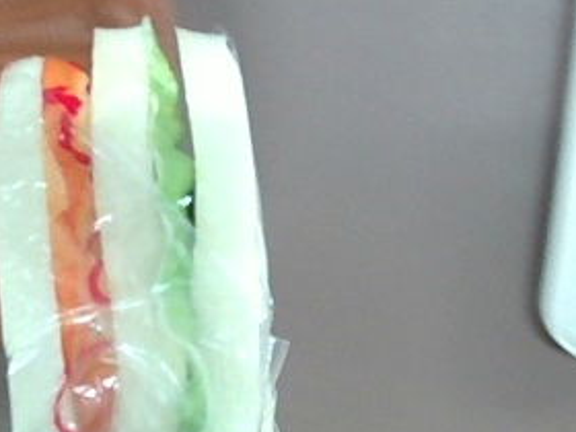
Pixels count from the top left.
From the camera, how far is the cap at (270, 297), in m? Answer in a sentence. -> I can't spot any cap.
Between the spot at (200, 295) and the spot at (151, 105), what's the distance, in m? Answer in a sentence. -> The distance separating the spot at (200, 295) and the spot at (151, 105) is roughly 0.039 metres.
Point to the wrapped wedge. -> (142, 346)
